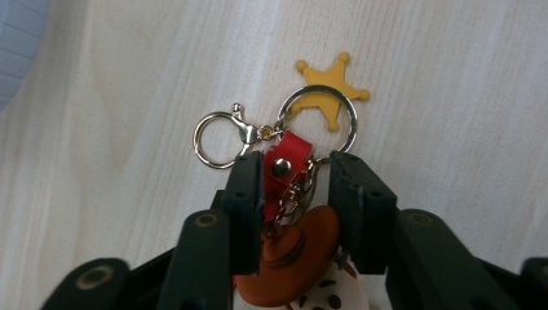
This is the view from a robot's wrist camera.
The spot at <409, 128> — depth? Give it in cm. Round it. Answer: 11 cm
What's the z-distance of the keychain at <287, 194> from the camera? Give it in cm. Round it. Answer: 11 cm
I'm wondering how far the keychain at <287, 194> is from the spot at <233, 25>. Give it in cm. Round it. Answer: 7 cm
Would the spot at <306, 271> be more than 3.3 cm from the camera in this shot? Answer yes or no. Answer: yes
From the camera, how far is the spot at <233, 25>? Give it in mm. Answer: 112 mm
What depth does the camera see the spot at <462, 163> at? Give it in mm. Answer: 105 mm
